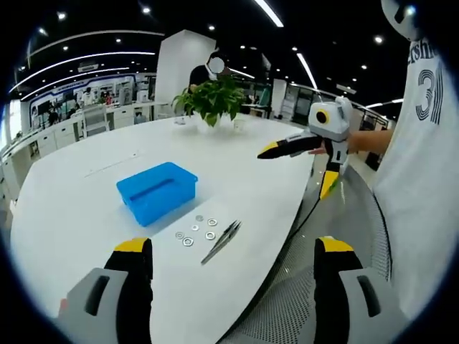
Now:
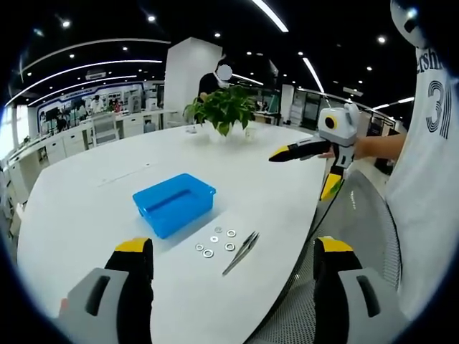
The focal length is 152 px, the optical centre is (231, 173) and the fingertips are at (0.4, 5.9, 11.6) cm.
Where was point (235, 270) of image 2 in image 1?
[215, 260]
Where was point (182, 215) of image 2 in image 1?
[163, 202]
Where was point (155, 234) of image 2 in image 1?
[137, 222]
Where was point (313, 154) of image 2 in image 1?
[304, 150]
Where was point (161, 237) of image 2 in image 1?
[142, 225]
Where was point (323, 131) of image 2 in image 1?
[314, 126]
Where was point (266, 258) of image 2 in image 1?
[247, 248]
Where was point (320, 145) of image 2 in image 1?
[311, 141]
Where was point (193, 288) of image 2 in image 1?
[172, 277]
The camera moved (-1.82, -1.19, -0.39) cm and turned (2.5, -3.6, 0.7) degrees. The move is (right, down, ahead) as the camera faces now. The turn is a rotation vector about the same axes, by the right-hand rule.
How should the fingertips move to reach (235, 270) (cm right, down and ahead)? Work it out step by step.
Same point in image 1: (215, 260)
Lens distortion: too large to triangulate
Estimated depth ≈ 22.1 cm
Right of the camera ≈ 0.7 cm
Down from the camera ≈ 16.8 cm
Offset = (right, down, depth) - fingertips = (0.7, 16.8, 22.1) - (0.4, 5.9, 11.6) = (0.3, 10.9, 10.5) cm
Between the fingers? no
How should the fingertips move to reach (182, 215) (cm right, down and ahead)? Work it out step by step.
Same point in image 1: (163, 202)
Lens distortion: small
With the camera's turn undone = (163, 202) rotated by (-2.5, 3.6, -0.7) degrees = (174, 209)
Shift in x = 174 - 182 = -8 px, too small to triangulate
Estimated depth ≈ 28.5 cm
Right of the camera ≈ -9.9 cm
Down from the camera ≈ 8.5 cm
Offset = (right, down, depth) - fingertips = (-9.9, 8.5, 28.5) - (0.4, 5.9, 11.6) = (-10.3, 2.6, 16.9) cm
Between the fingers? no
